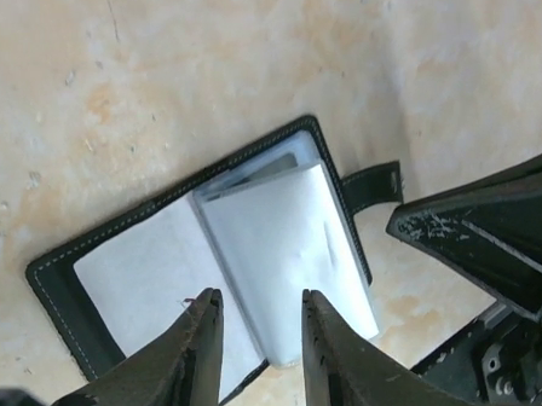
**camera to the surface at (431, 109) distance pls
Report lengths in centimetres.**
It's 33 cm away.

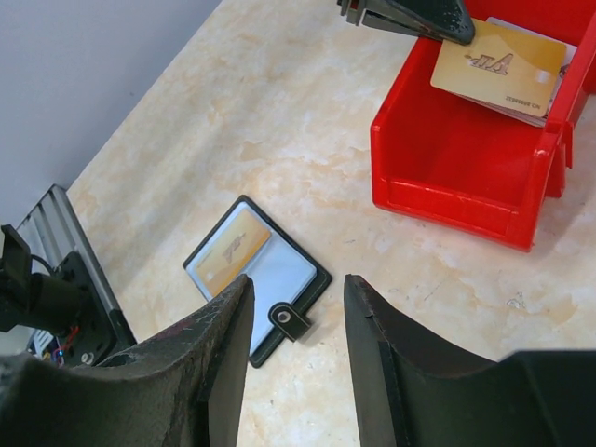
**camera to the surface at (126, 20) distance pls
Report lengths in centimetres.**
It's 67 cm away.

